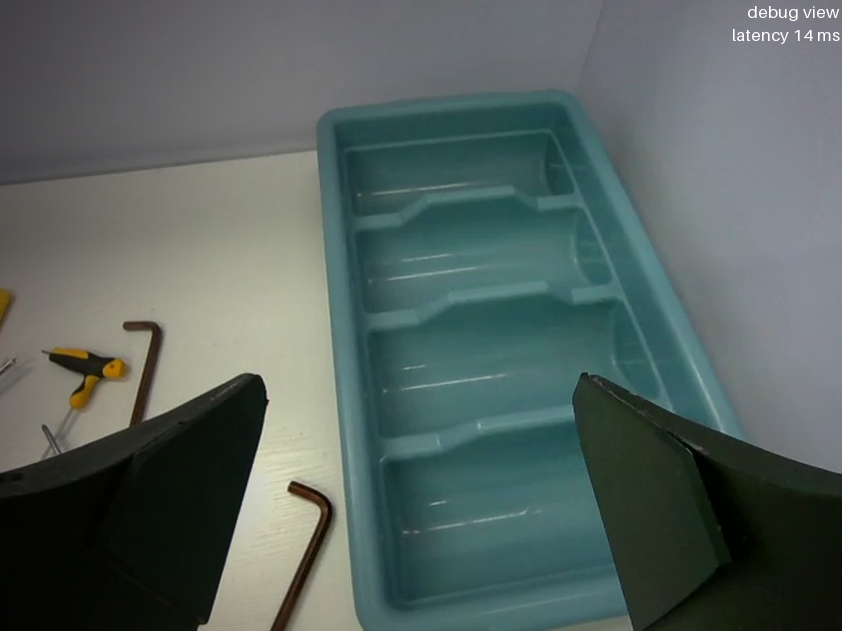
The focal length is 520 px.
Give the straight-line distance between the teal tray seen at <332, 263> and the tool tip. approx. 13.0 inches
